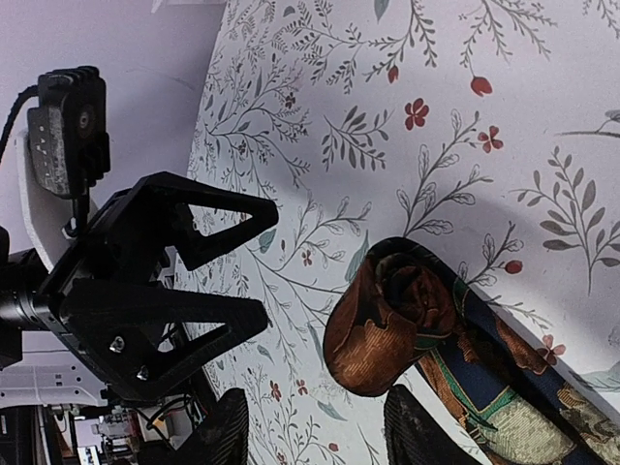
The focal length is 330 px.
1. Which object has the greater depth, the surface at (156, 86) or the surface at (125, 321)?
The surface at (156, 86)
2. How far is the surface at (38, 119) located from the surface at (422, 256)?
0.179m
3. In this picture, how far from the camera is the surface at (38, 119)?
0.094m
